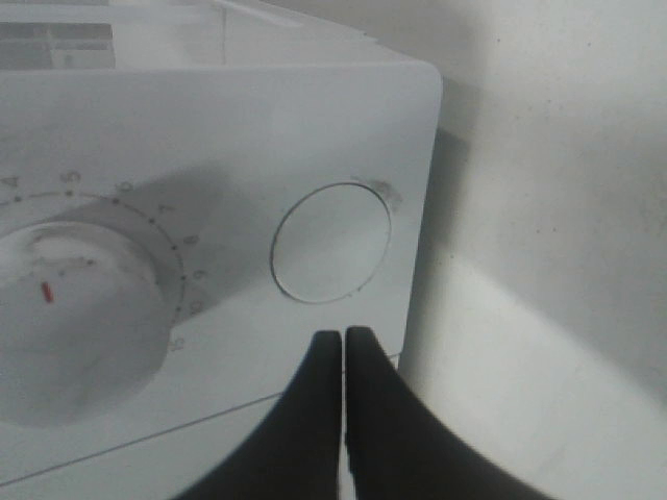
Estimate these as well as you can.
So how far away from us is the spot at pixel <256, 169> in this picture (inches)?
4.4 in
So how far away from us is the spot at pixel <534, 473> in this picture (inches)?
5.4 in
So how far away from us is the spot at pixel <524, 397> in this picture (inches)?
5.4 in
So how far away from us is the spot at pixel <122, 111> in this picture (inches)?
3.8 in
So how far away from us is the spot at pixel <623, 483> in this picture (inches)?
4.5 in
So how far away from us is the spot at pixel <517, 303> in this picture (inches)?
5.4 in
